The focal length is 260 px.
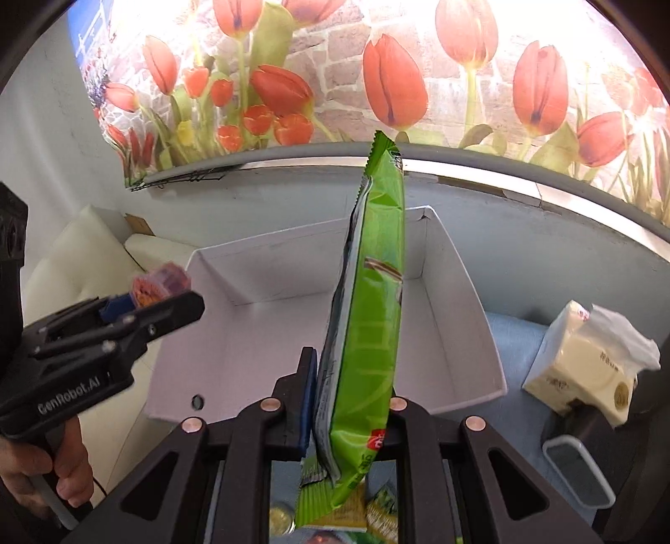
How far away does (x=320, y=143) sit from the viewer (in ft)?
0.866

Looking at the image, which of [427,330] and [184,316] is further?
[427,330]

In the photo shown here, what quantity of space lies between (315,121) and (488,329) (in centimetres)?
26.8

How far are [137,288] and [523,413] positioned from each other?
372 millimetres

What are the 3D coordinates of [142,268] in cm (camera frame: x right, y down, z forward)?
(-90.1, -9.7, 99.1)

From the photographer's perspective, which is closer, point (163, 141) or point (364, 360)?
point (364, 360)

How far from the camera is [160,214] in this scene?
2.278 ft

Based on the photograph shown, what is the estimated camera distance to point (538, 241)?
0.849ft

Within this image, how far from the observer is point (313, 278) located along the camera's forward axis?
33.3cm

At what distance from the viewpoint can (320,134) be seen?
0.836ft

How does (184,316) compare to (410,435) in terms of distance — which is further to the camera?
(184,316)

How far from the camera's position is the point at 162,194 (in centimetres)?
59.6

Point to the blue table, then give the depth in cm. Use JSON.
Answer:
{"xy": [515, 335], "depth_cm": 26.3}

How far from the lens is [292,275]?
327mm

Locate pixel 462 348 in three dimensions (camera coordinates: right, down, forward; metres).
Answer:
(0.123, 0.055, 0.212)

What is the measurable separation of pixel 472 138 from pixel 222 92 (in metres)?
0.310

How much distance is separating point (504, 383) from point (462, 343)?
8.3 cm

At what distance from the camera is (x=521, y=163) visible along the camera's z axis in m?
0.179

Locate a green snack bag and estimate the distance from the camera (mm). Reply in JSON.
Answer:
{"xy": [369, 318], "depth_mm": 77}
